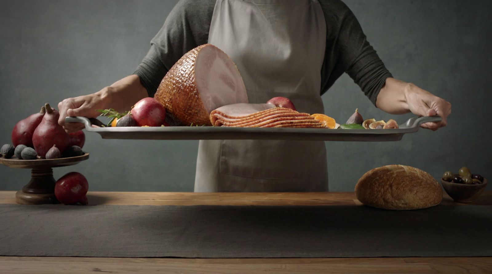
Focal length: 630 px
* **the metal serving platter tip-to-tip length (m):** 0.74
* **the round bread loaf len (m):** 0.21
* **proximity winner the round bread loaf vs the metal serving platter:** metal serving platter
